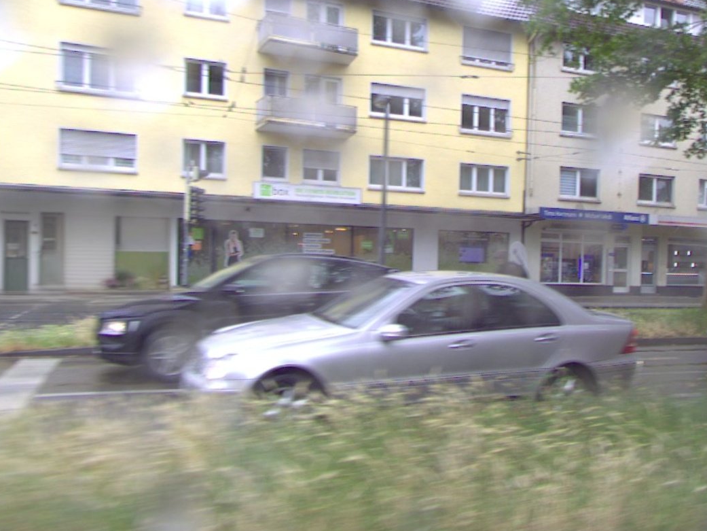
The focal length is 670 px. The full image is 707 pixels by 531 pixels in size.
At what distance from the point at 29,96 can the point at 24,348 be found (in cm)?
1581

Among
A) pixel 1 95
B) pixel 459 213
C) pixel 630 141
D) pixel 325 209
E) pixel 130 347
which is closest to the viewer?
pixel 130 347

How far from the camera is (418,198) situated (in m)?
27.3

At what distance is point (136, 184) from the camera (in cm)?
2411

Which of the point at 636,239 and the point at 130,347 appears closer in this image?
the point at 130,347

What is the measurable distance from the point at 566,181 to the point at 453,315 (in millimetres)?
25643

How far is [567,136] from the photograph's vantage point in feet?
96.7

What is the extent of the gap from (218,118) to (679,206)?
21985mm

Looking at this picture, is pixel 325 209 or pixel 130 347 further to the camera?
pixel 325 209

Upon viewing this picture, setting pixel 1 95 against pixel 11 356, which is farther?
pixel 1 95

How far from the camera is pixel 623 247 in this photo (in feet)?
101

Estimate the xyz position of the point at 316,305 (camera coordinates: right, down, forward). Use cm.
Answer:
(-38, 40, 711)

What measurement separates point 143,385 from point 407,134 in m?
21.0

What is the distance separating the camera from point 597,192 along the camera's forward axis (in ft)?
98.6

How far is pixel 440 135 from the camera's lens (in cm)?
2754

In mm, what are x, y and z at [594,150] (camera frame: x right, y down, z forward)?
(11095, -5082, 29915)

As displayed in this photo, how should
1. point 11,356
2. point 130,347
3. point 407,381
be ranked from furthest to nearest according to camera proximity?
1. point 11,356
2. point 130,347
3. point 407,381

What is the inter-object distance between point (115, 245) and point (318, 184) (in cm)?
728

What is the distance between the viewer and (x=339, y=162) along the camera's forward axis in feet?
86.3

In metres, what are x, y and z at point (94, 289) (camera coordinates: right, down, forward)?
(-8.69, 0.80, 23.46)

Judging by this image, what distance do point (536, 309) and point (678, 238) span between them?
32.2 metres

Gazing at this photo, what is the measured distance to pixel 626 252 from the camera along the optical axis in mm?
30726

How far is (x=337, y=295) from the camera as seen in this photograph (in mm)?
7145
